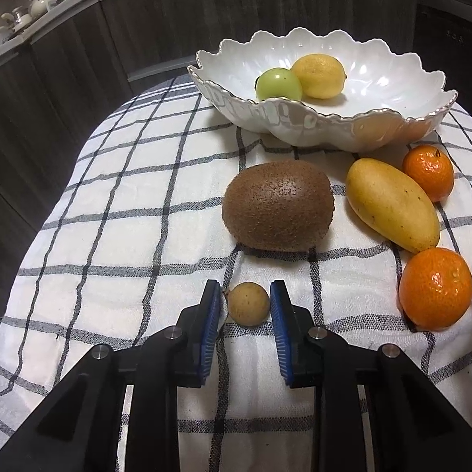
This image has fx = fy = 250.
Input: Would swinging the camera left bring the white scalloped bowl at pixel 399,129 closer to the middle of the image?
Output: no
Input: In a photo editor, should I drag the yellow mango right or left to bring it horizontally closer to the brown kiwi?
Output: left
Input: With columns numbered from the left edge, is the column shift that would bring the lemon to the centre negative or positive?
Output: negative
Input: Moving a pointer rightward across the image, is the yellow mango reached after the green fruit at pixel 278,83?
Output: yes
